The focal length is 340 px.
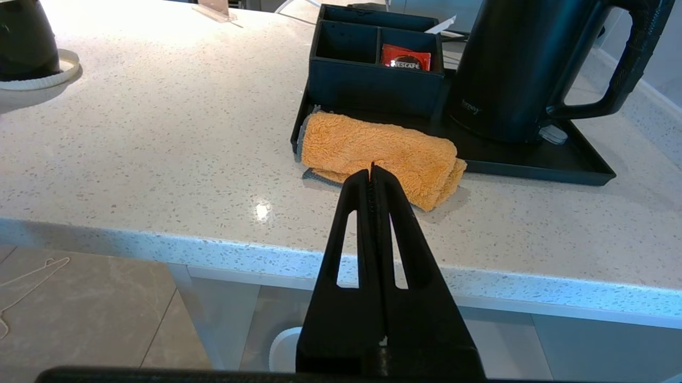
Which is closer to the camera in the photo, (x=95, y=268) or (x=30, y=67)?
(x=30, y=67)

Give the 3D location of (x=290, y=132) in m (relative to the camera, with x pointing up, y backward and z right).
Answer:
(0.068, -0.391, -0.056)

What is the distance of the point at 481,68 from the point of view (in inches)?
15.31

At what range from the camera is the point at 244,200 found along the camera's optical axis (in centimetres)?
31.2

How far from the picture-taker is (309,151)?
0.32 m

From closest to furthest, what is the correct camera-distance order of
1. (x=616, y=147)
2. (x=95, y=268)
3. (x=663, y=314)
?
(x=663, y=314), (x=616, y=147), (x=95, y=268)

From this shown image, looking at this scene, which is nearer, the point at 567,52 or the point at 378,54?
the point at 567,52

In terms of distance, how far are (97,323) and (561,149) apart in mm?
1252

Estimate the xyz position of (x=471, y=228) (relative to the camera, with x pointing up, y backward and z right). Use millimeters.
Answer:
(-33, -317, 122)

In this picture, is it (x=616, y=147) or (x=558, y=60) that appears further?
(x=616, y=147)

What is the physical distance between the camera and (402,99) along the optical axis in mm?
425

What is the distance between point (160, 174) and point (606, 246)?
424mm

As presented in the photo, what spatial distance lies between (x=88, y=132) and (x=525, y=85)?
46.7 centimetres

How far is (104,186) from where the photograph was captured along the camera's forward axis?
1.016ft

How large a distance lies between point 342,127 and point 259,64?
254 millimetres

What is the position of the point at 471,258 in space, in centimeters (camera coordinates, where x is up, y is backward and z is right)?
(-5.7, -29.3, 11.3)

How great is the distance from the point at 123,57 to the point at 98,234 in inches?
12.41

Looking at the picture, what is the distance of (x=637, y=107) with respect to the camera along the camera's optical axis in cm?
48.7

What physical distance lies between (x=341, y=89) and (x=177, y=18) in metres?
0.37

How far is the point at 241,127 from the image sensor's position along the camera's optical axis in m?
0.39

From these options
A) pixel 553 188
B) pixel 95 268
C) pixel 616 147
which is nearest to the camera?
pixel 553 188

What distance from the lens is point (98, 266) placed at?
1173 millimetres

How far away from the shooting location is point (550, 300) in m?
0.30
